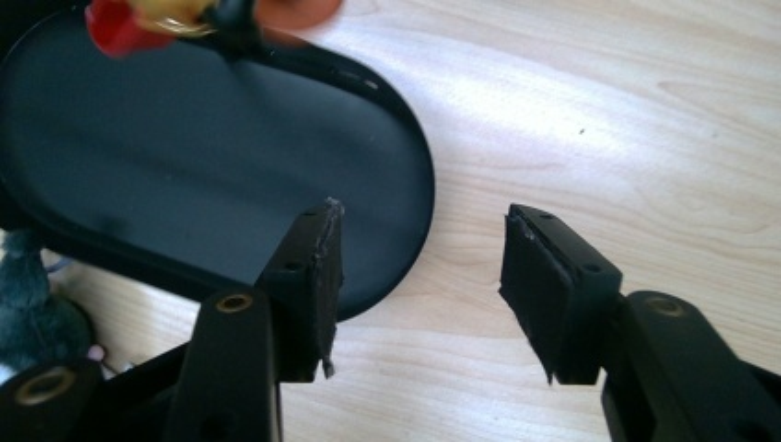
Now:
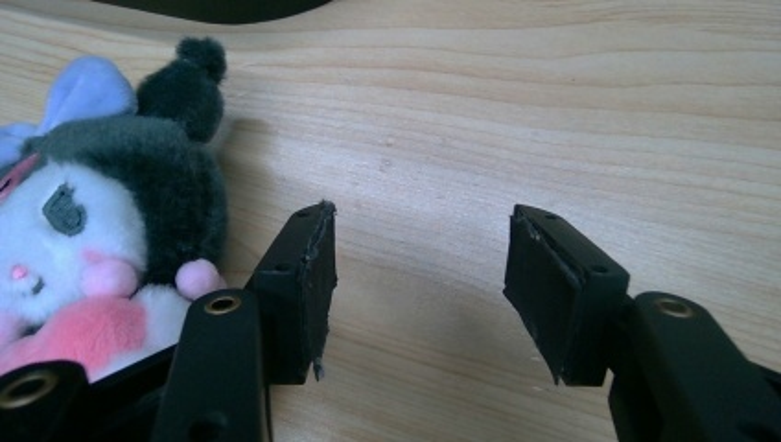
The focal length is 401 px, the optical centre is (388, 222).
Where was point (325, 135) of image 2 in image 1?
[368, 409]
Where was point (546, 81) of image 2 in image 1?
[508, 382]
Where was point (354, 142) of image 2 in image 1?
[386, 416]
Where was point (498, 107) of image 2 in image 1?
[475, 399]
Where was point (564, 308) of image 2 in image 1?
on the gripper
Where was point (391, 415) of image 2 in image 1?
out of view
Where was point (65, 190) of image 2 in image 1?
out of view
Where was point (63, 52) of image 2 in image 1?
[184, 326]
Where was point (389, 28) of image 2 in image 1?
[409, 329]
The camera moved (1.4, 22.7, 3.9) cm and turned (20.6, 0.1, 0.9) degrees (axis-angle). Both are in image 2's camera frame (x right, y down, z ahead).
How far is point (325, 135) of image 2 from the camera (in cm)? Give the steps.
Match in image 1: (368, 409)
Lens distortion: small
With the camera's turn undone = (368, 409) rotated by (-20.6, -0.1, -0.9) degrees = (366, 632)
Shift in y = 632 − 135 = 497 px
Pixels from centre = 632 − 222 = 410 px
Depth = (focal length × move down − pixels from centre × move ahead) / shift = (401 × 22.7 − 410 × 3.9) / 497 = (9102.7 − 1599) / 497 = 7503.7 / 497 = 15.1 cm
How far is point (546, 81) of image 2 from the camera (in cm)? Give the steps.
Match in image 1: (508, 382)
Lens distortion: small
With the camera's turn undone = (508, 382) rotated by (-20.6, -0.1, -0.9) degrees = (542, 585)
Shift in y = 585 − 81 = 504 px
Pixels from centre = 585 − 222 = 363 px
Depth = (focal length × move down − pixels from centre × move ahead) / shift = (401 × 22.7 − 363 × 3.9) / 504 = (9102.7 − 1415.7) / 504 = 7687 / 504 = 15.3 cm
